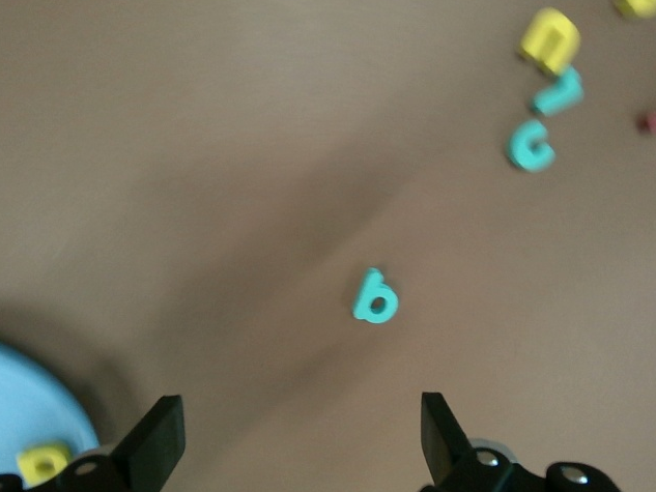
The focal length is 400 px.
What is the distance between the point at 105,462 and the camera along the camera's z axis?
105 mm

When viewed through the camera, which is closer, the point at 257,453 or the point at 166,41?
the point at 166,41

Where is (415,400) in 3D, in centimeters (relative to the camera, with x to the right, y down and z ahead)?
(6.1, 10.8, 28.0)

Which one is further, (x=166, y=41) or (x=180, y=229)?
(x=180, y=229)

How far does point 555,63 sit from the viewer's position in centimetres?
21.6

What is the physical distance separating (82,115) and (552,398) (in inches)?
14.01

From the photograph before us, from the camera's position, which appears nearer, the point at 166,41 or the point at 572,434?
the point at 166,41

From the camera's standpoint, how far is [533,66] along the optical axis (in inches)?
8.66

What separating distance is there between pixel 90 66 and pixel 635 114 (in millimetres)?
300

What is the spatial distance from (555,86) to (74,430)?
13.57 inches

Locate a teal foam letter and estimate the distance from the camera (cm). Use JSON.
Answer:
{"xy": [375, 298], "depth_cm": 24.7}

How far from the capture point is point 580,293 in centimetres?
27.3

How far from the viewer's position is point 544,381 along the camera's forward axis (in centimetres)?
29.3

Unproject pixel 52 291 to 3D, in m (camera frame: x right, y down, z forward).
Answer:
(-0.151, 0.025, 0.218)

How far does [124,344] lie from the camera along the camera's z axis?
0.23m

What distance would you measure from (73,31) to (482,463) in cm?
23.5

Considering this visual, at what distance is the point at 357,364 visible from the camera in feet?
0.86

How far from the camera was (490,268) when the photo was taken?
0.839 ft
